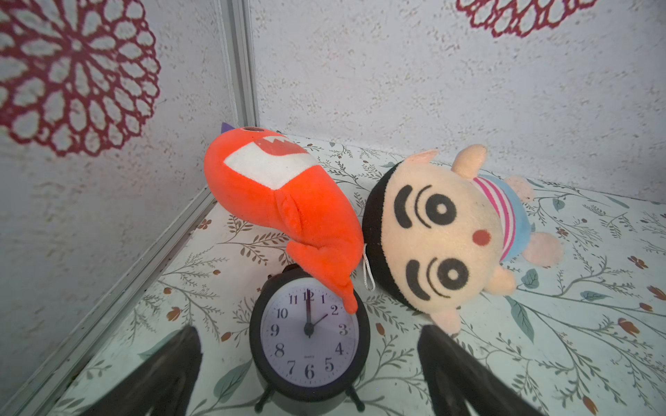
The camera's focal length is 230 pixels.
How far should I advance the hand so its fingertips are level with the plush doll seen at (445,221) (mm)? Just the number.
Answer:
73
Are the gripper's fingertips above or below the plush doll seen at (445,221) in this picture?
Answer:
below
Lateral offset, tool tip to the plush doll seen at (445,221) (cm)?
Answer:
right by 8.6
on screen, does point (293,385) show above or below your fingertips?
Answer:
below
